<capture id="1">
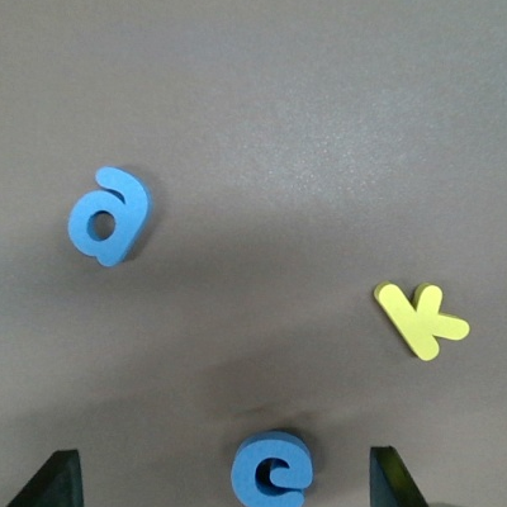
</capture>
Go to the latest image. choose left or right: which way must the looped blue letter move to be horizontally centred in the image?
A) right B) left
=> A)
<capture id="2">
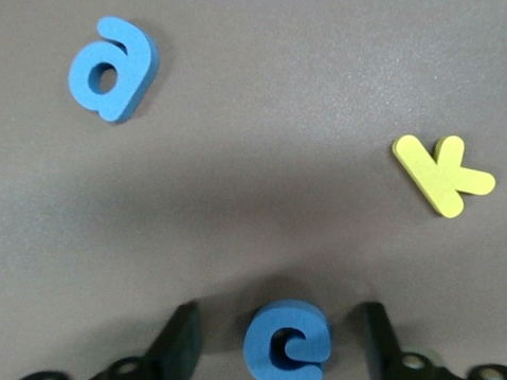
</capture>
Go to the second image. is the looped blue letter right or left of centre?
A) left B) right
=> A)
